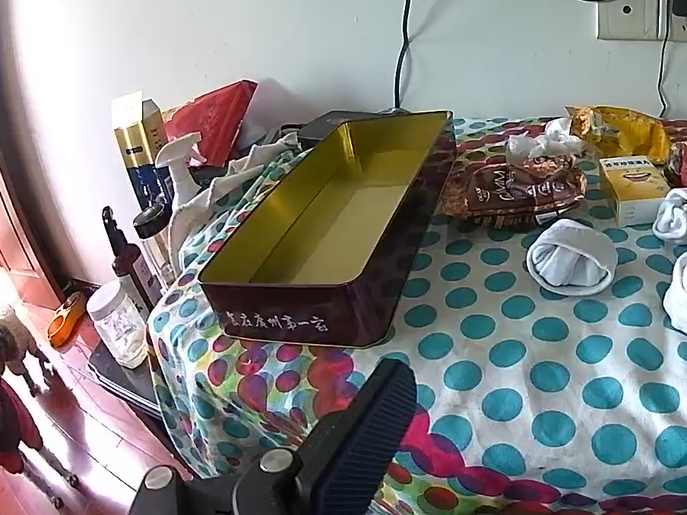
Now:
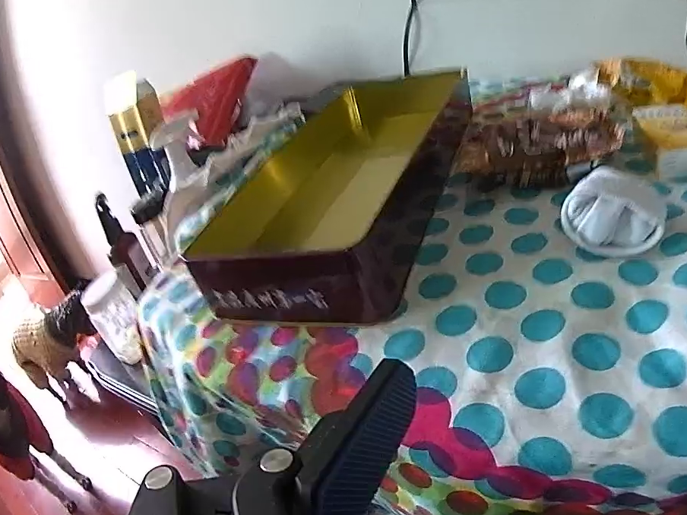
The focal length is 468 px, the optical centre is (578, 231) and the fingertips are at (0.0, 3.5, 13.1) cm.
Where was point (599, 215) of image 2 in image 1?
[558, 262]
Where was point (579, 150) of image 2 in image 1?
[547, 198]
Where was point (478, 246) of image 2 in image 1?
[456, 282]
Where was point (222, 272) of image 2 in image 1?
[233, 295]
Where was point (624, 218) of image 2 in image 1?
[579, 264]
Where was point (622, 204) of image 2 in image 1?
[577, 253]
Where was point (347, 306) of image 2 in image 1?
[344, 330]
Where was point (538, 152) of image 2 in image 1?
[512, 198]
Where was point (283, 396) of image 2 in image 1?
[288, 404]
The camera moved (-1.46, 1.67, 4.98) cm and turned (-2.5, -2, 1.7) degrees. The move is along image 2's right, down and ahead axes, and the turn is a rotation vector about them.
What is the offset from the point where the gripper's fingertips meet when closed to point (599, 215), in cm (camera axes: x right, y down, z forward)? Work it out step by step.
In image 1: (558, 262)
Lens distortion: small
With the camera's turn undone = (558, 262) rotated by (2.5, 2, -1.7) degrees = (575, 242)
Disparity in y = 242 − 215 = 27 px
Pixels from centre = 242 − 231 = 11 px
Depth = (focal length × move down − pixels from centre × move ahead) / disparity = (468 × 1.67 − 11 × 4.98) / 27 = (781.56 − 54.78) / 27 = 726.78 / 27 = 26.9 cm
Right of the camera = (x − centre x) × depth / focal length = (599 − 578) × 26.9 / 468 = 1.2 cm
Down from the camera = (y − centre y) × depth / focal length = (215 − 231) × 26.9 / 468 = -0.9 cm
Offset = (right, down, depth) − fingertips = (1.2, -0.9, 26.9) − (0.0, 3.5, 13.1) = (1.2, -4.4, 13.8) cm
If I closed now, would that point be between the fingertips? no
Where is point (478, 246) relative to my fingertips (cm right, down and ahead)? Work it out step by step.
In image 1: (456, 282)
Lens distortion: too large to triangulate
Estimated depth ≈ 31.1 cm
Right of the camera ≈ -6.8 cm
Down from the camera ≈ 1.0 cm
Offset = (right, down, depth) − fingertips = (-6.8, 1.0, 31.1) − (0.0, 3.5, 13.1) = (-6.8, -2.5, 18.0) cm
If I closed now, would that point be between the fingertips? no
